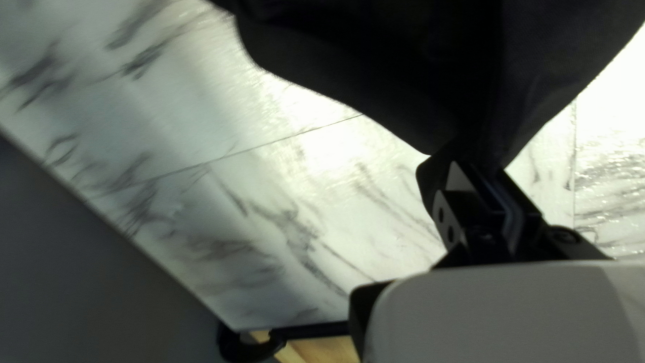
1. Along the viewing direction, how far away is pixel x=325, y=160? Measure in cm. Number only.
32.3
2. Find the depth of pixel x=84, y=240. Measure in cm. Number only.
40.1
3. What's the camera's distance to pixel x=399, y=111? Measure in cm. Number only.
24.0
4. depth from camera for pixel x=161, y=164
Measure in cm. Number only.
34.3
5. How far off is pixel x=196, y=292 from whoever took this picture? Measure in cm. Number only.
50.2
